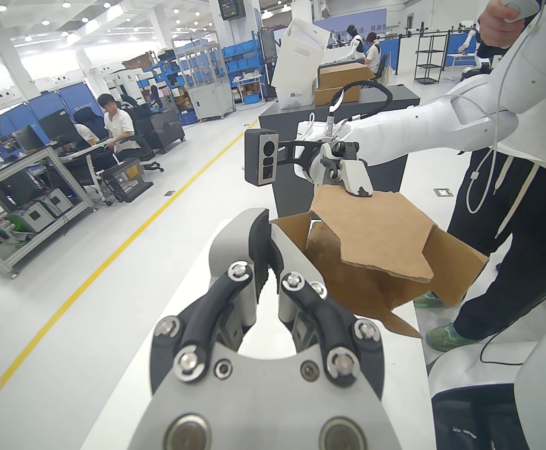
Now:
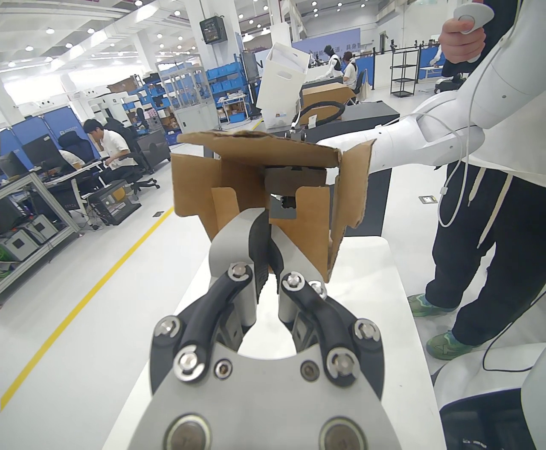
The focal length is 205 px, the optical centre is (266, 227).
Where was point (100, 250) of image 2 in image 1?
[113, 225]
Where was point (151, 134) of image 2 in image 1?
[165, 112]
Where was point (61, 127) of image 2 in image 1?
[76, 103]
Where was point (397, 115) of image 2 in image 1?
[420, 100]
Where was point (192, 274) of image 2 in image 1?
[200, 253]
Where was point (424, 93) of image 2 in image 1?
[450, 81]
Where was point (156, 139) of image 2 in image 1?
[169, 118]
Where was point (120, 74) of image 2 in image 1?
[136, 50]
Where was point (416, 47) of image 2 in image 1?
[445, 32]
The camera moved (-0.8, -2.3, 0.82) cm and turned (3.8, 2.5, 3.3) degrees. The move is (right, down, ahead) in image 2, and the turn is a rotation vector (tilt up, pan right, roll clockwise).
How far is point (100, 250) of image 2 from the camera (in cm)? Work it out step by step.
In image 1: (113, 225)
Lens distortion: too large to triangulate
Estimated depth ≈ 215.7 cm
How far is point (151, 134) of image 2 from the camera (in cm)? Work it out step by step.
In image 1: (165, 112)
Lens distortion: small
With the camera's turn undone = (165, 112) rotated by (-3.8, -2.5, -3.3) degrees = (151, 133)
Disparity in y = 133 - 134 = -1 px, too small to triangulate
Estimated depth ≈ 395.5 cm
